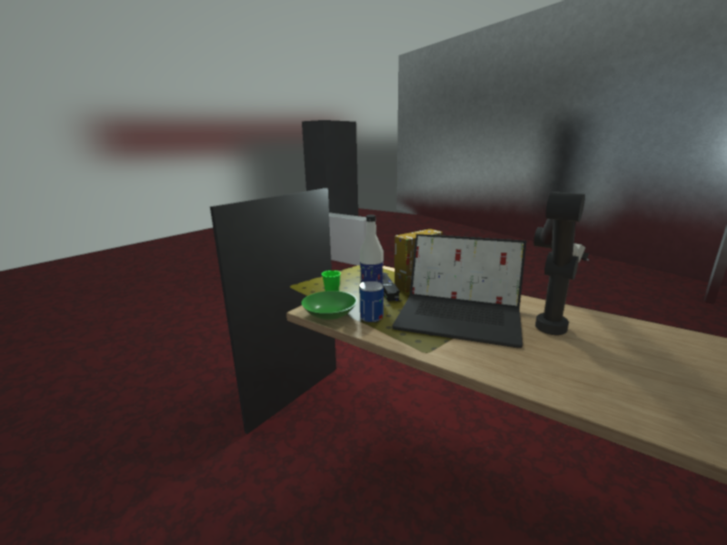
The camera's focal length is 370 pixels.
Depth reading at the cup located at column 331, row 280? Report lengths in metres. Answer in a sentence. From the lens, the cup located at column 331, row 280 is about 1.28 metres away.
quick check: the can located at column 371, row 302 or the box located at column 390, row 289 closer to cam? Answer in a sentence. Of the can located at column 371, row 302 and the box located at column 390, row 289, the shallower in depth is the can.
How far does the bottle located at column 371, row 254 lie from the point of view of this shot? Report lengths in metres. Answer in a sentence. Seen from the camera, the bottle located at column 371, row 254 lies at a depth of 1.19 metres.
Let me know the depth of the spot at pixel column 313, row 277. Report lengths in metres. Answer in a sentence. In camera coordinates, the spot at pixel column 313, row 277 has a depth of 1.77 metres.
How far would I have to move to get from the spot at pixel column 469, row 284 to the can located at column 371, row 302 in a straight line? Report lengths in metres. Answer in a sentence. A straight line from the spot at pixel column 469, row 284 to the can located at column 371, row 302 would be 0.36 metres long.
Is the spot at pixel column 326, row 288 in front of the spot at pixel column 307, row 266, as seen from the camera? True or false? True
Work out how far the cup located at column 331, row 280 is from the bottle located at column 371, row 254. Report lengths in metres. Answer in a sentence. The cup located at column 331, row 280 and the bottle located at column 371, row 254 are 0.18 metres apart.
